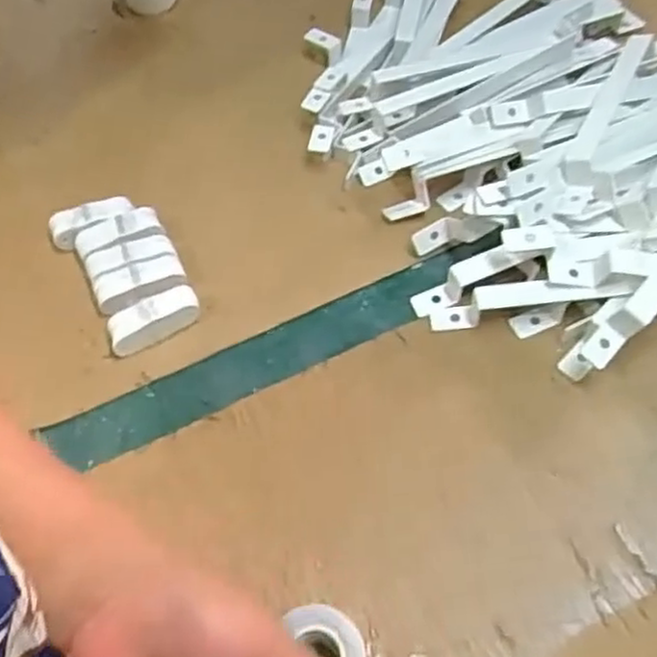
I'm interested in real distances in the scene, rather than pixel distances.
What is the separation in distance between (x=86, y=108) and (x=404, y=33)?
14.11 inches

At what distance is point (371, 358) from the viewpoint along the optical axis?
0.604 meters

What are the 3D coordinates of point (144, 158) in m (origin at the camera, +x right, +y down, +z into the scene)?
(-0.189, -0.175, 0.749)

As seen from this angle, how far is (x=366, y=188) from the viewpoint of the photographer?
70.7cm

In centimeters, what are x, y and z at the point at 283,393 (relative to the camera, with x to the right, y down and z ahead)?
(-3.6, 5.1, 58.6)

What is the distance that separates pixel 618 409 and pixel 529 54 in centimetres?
35.2

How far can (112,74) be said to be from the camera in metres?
0.832

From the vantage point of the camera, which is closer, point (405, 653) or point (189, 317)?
point (405, 653)

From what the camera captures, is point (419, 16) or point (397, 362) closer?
point (397, 362)

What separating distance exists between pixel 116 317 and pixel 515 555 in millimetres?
346

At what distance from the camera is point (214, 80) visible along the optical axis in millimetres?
811

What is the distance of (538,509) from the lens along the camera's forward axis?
54.7 centimetres

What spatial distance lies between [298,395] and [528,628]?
22.1cm

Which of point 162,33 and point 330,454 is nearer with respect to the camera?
point 330,454

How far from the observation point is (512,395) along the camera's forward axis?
593 millimetres

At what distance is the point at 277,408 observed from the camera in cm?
57.8

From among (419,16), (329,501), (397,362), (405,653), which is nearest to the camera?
(405,653)

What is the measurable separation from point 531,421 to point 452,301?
0.117m

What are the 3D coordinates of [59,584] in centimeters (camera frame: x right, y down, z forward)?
(-10.6, 10.0, 29.4)

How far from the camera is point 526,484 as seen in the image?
557mm

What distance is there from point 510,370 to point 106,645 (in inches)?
15.74

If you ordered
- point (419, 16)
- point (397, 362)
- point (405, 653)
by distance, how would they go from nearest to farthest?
1. point (405, 653)
2. point (397, 362)
3. point (419, 16)

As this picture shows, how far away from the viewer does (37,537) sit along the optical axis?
0.294 meters
